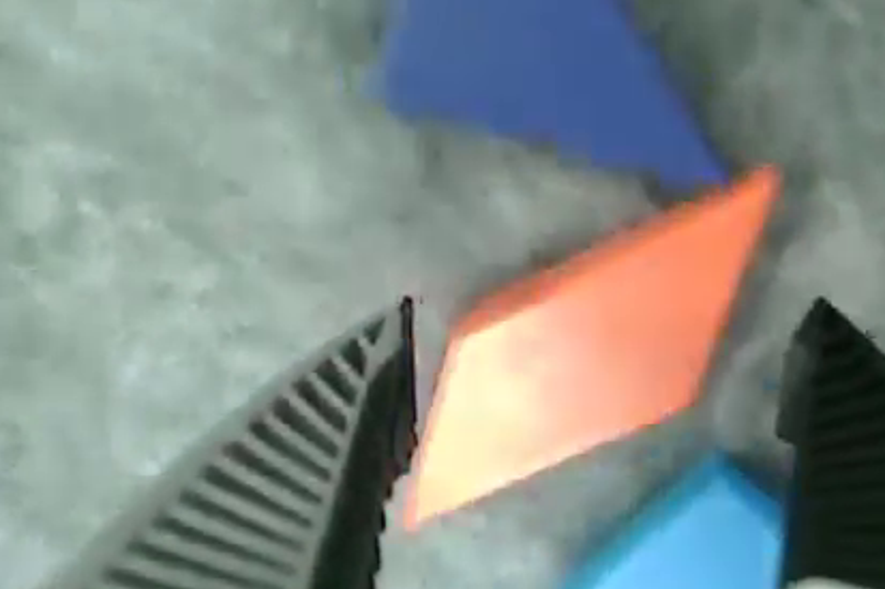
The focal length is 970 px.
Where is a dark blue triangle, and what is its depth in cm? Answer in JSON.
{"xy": [511, 9], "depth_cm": 12.1}
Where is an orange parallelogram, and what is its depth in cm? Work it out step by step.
Position in the image: (588, 343)
Edge pixels: (553, 266), (630, 434)
Span in pixels = √((630 - 553)² + (434 - 266)²) = 185 px
Actual span ≈ 2.6 cm
Distance = focal length · actual span / span in pixels = 970 · 2.6 / 185 = 13.6 cm
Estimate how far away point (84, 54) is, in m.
0.133
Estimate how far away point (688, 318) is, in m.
0.131
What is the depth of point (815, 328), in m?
0.118
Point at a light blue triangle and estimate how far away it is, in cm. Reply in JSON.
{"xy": [684, 557], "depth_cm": 14.7}
